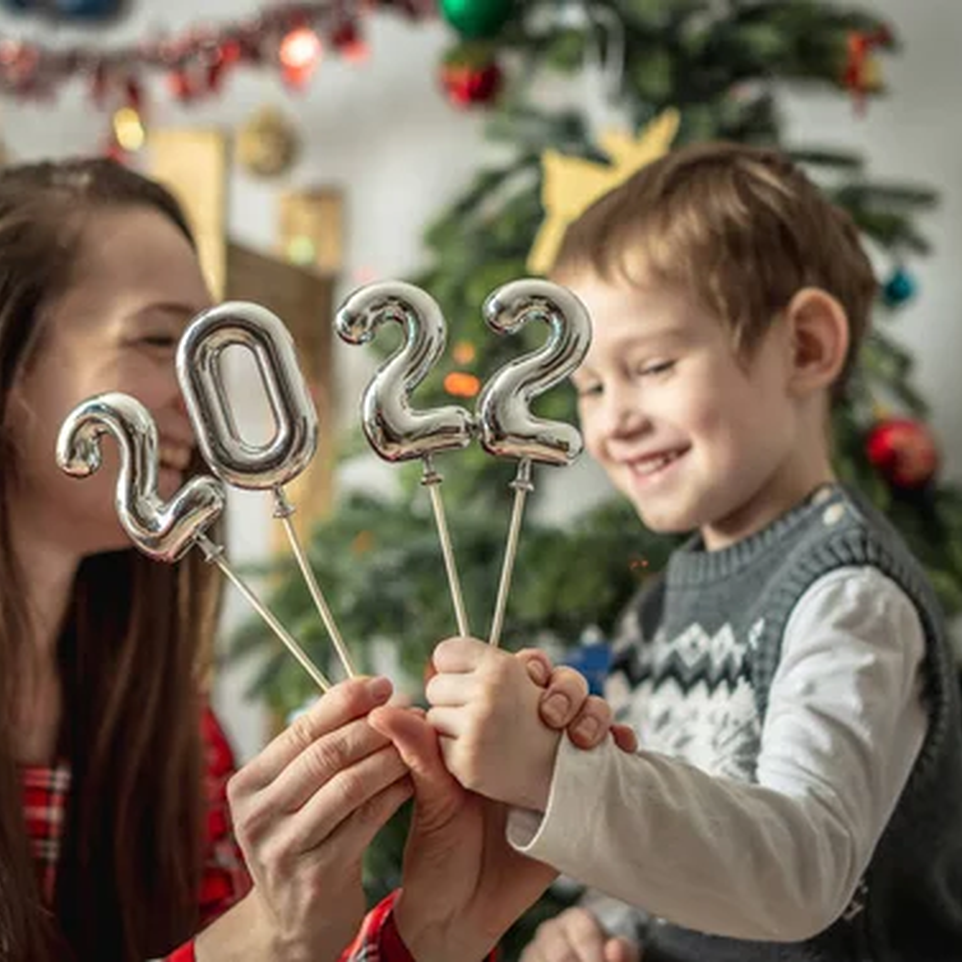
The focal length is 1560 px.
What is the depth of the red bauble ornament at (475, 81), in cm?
197.9
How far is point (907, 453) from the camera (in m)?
1.76
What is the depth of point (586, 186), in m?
1.47
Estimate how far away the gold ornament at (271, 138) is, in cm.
258.4
